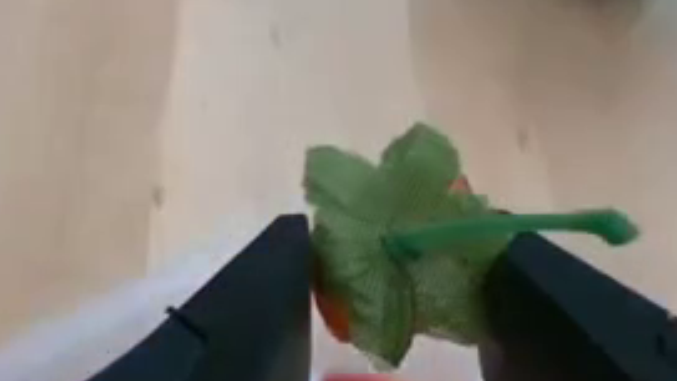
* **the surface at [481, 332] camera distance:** 0.099 m
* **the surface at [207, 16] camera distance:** 0.301 m
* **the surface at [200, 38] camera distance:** 0.294 m
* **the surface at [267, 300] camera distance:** 0.079 m
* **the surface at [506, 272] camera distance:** 0.090 m
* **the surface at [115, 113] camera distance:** 0.265 m
